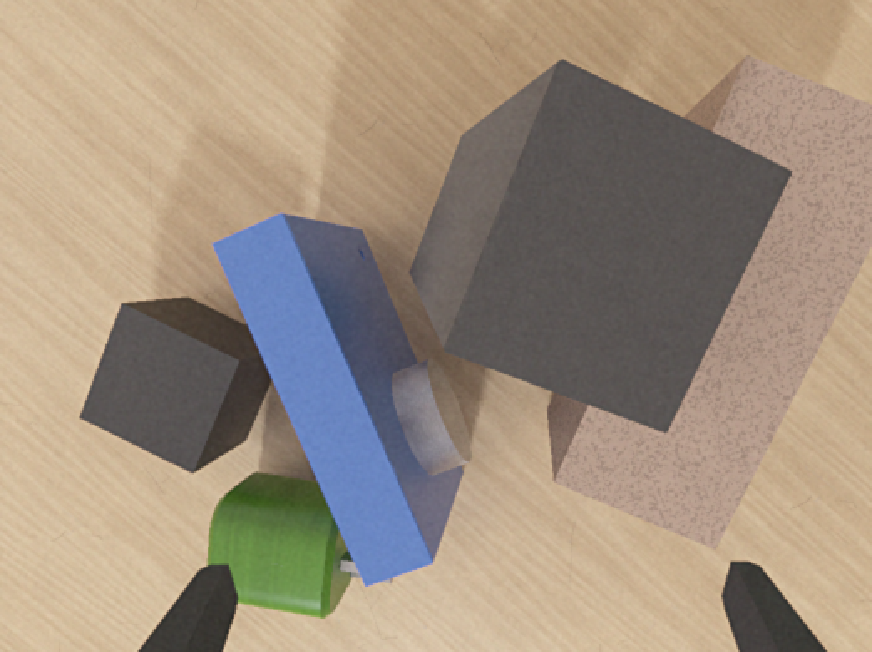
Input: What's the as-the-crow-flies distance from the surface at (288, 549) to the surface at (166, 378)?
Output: 72 mm.
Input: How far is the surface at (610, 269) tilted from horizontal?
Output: 14 deg.
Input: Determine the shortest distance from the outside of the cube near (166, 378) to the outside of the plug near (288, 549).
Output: 12 mm.
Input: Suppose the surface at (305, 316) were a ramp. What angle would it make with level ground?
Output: 0 deg.
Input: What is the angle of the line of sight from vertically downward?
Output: 10 deg.
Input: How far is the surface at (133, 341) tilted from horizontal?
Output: 0 deg.
